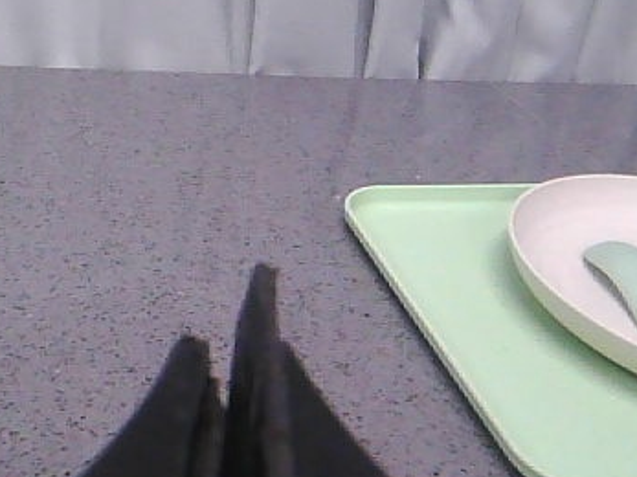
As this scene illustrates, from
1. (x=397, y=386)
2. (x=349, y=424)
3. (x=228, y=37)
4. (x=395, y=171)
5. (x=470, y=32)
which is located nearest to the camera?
(x=349, y=424)

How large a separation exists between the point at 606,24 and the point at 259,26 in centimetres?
34.2

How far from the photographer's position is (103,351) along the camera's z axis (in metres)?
0.420

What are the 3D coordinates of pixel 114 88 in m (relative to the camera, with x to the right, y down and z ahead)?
(-0.164, -0.121, 0.711)

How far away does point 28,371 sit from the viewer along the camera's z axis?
398 millimetres

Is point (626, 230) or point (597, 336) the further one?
point (626, 230)

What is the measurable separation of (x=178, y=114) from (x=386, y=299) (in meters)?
0.267

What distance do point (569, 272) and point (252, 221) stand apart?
7.37 inches

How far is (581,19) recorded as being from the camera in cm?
85.9

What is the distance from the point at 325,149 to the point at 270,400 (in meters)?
0.574

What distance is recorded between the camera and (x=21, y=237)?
19.41 inches

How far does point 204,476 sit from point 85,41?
2.256 ft

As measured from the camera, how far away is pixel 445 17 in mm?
825

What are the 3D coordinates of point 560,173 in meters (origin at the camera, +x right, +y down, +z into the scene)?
(0.180, -0.049, 0.691)

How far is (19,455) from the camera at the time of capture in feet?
1.164

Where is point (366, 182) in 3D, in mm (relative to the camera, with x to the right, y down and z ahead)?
(33, -39, 626)

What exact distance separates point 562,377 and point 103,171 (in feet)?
1.008

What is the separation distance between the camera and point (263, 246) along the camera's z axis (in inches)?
20.74

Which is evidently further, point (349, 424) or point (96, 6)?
point (96, 6)

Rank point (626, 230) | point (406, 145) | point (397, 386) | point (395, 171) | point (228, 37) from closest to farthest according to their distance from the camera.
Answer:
point (397, 386), point (626, 230), point (395, 171), point (406, 145), point (228, 37)

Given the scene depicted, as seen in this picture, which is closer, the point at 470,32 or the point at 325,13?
the point at 325,13

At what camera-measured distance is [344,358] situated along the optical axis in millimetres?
445

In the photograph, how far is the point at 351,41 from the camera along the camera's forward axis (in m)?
0.798
